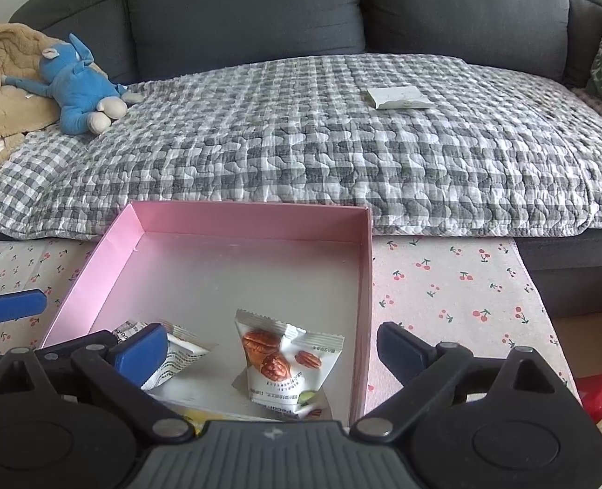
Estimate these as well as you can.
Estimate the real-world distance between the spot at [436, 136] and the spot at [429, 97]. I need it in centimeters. It comes to 12.9cm.
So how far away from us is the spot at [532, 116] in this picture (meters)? The camera is 0.405m from the spot at [532, 116].
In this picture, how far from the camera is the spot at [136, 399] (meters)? Around 0.060m.
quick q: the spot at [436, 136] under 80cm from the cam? Yes.
